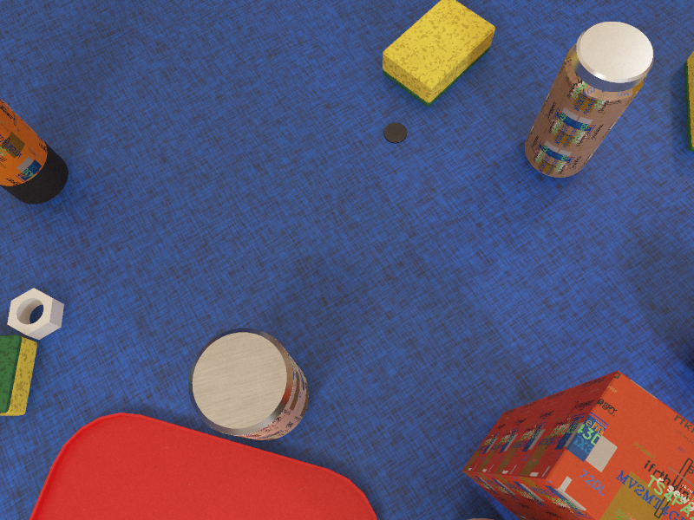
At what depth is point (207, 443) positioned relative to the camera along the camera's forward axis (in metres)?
0.472

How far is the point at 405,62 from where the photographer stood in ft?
1.841

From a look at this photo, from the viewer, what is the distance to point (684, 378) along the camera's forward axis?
47.7 cm

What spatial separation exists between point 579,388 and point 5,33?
2.320ft

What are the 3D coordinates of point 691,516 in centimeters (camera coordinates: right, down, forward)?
(14.4, 10.7, 23.1)

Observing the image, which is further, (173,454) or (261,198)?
(261,198)

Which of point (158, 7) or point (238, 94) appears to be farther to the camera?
point (158, 7)

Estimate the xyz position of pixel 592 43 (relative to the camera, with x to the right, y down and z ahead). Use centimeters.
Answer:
(18.7, -16.5, 42.0)

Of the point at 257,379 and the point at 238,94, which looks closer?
the point at 257,379

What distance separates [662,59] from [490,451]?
46.4cm

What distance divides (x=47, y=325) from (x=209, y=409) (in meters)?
0.220

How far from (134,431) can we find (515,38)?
1.820 ft

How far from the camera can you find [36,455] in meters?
0.477

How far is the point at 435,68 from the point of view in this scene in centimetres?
55.7

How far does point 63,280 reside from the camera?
1.744 feet

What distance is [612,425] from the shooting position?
0.801 feet

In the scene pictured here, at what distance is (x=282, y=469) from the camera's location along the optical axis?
462mm
